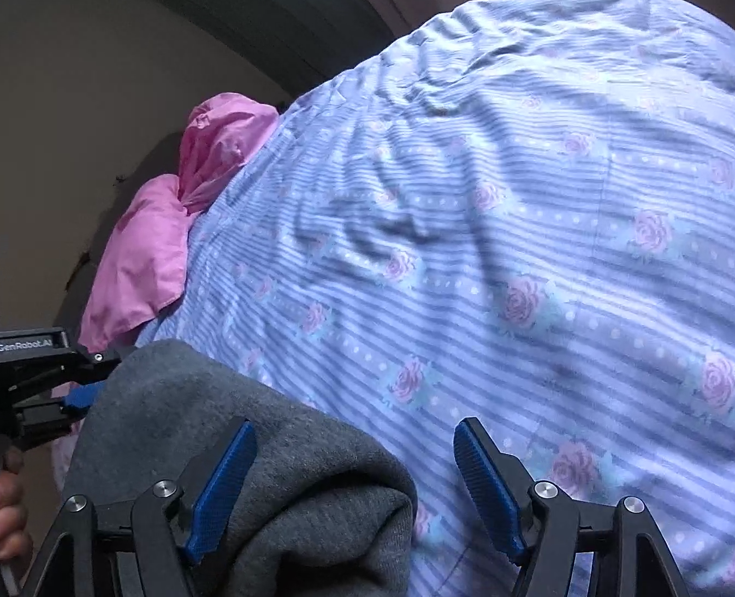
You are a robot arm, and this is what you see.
> I'm wondering how far the point at (x=114, y=184) is from the point at (x=401, y=311). Use centimeters. No need to be exact. Format: JSON
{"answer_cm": 209}
> Compare the depth of the point at (x=401, y=311) and the point at (x=396, y=175). Which is farther? Format: JSON
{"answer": "point at (x=396, y=175)"}
> Based on this photo, what's the distance between the point at (x=489, y=195) and the point at (x=105, y=233)? Use centimeters. No need to be exact. Format: JSON
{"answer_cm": 194}
> Which is closest to the camera between the point at (x=456, y=266) and the point at (x=105, y=233)? Format: JSON
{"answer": "point at (x=456, y=266)"}
> need distance the point at (x=616, y=156) to the point at (x=456, y=266)
Use centimeters. No need to be exact. Format: JSON
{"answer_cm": 11}
> I need to know which is nearer the camera, the point at (x=489, y=195) or the point at (x=114, y=184). Format: JSON
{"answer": "point at (x=489, y=195)"}
